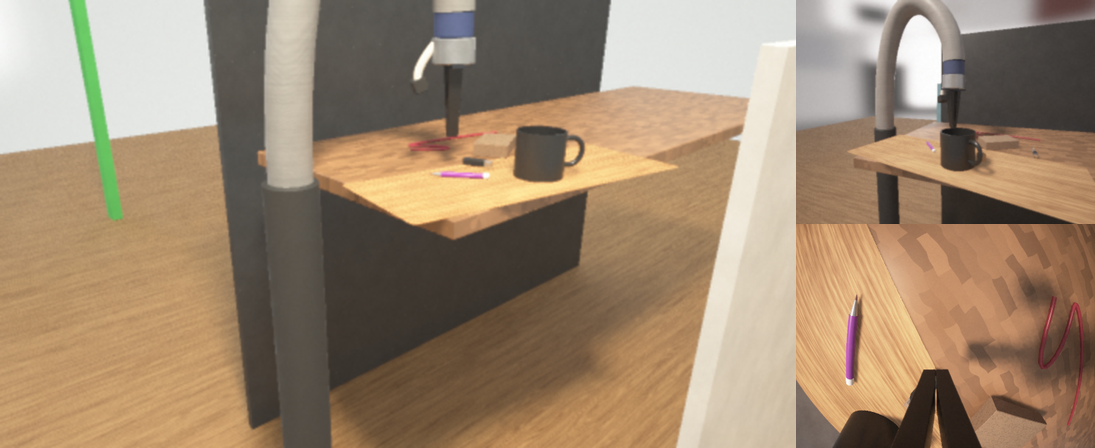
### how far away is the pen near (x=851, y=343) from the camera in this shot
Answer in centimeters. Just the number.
13.0

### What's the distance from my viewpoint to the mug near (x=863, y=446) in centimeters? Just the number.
11.7

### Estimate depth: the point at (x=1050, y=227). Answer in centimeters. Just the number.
10.8

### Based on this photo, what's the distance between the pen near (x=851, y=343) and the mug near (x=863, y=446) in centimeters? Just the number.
11.3

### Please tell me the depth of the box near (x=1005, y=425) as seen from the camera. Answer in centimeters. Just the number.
15.0

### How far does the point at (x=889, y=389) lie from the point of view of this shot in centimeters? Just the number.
15.7

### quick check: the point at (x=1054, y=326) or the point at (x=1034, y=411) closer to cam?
point at (x=1054, y=326)

